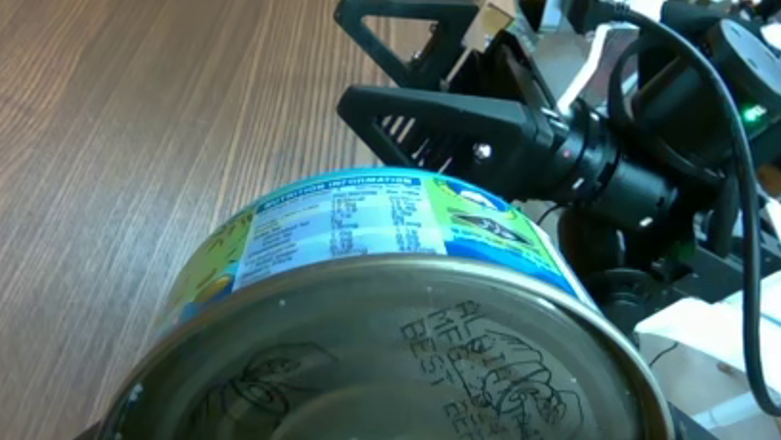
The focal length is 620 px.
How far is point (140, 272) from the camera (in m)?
0.380
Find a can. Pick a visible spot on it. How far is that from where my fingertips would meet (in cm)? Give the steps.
Where the fingertips would meet: pixel (387, 439), depth ≈ 9.5 cm
Can: pixel (385, 345), depth ≈ 7.3 cm
Ahead = object depth − fingertip depth = 7.3 − 9.5 = -2.2 cm
Right of the fingertips ≈ 0.0 cm
Down from the fingertips ≈ -1.9 cm
Distance = √(ahead² + right² + down²) = √((-2.2)² + 0.0² + (-1.9)²) = 2.9 cm
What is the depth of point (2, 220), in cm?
35.1
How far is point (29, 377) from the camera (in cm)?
31.6
